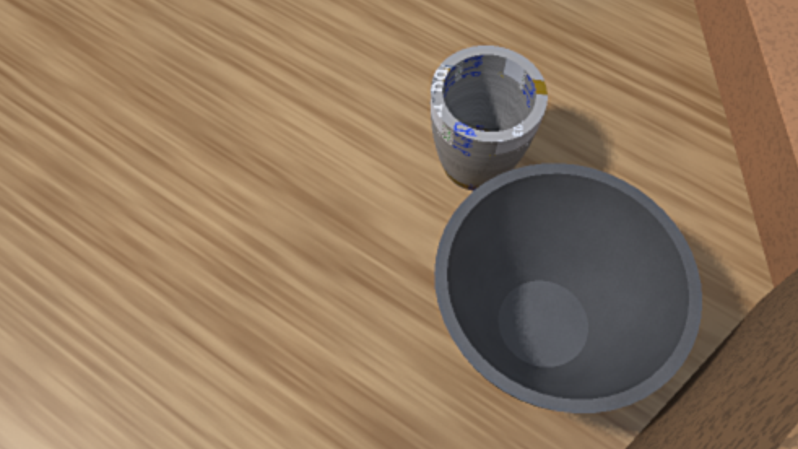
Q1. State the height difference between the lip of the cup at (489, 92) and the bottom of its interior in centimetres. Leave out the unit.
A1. 5.5

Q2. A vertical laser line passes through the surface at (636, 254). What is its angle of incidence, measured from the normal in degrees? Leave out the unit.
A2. 65

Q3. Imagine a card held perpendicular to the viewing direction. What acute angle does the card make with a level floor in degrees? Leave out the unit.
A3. 25

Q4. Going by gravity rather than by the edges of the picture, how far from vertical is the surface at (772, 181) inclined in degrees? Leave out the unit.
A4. 0

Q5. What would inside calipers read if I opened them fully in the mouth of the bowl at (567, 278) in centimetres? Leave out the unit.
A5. 9.3

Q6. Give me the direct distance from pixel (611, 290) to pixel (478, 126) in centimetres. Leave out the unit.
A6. 10.3

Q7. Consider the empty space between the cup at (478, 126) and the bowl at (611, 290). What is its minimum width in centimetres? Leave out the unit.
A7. 1.2

